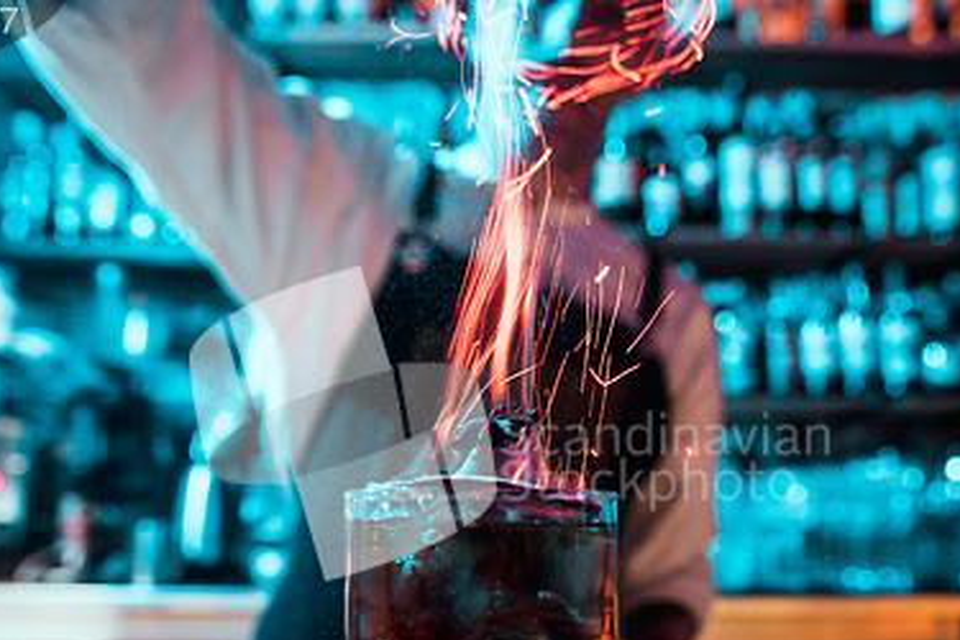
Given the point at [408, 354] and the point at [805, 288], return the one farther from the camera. The farther one is the point at [805, 288].
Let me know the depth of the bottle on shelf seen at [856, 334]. Approximately 2.39 m.
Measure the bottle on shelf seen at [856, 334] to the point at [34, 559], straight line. 1.74 m
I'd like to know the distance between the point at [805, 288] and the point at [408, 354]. Close to 1.59 m.
